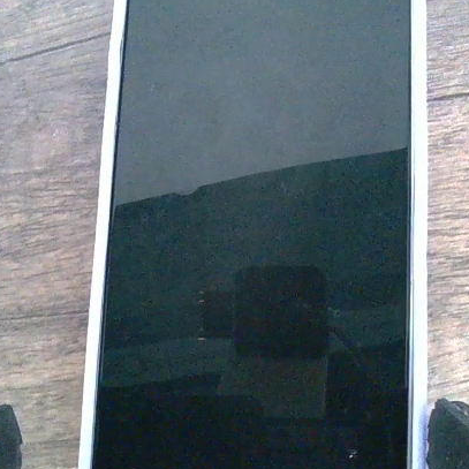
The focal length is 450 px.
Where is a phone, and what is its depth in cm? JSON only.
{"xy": [255, 395], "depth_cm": 10.2}
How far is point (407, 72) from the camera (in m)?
0.106
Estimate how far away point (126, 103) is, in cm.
11.4
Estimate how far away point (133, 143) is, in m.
0.113
